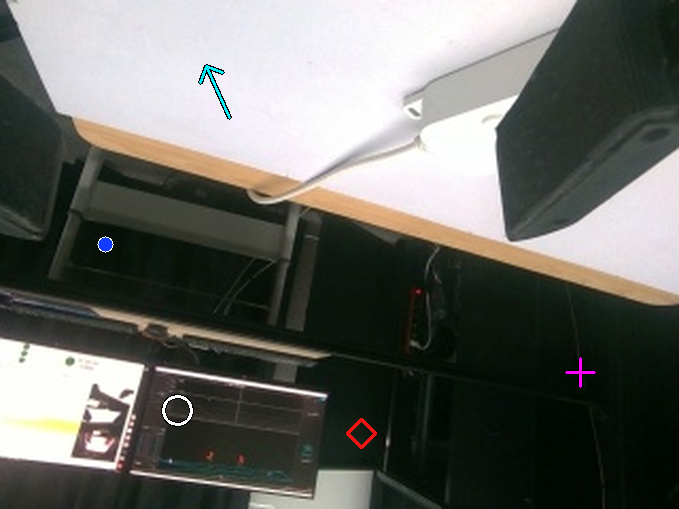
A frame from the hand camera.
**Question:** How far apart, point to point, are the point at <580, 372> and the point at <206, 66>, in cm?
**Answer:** 159 cm

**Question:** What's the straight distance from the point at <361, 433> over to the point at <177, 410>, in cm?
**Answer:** 91 cm

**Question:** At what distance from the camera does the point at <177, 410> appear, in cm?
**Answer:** 159 cm

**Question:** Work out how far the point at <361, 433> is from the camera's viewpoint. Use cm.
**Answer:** 214 cm

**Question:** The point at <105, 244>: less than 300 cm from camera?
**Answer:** Yes

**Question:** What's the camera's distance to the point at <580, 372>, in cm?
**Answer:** 152 cm

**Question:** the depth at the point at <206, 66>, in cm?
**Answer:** 29 cm

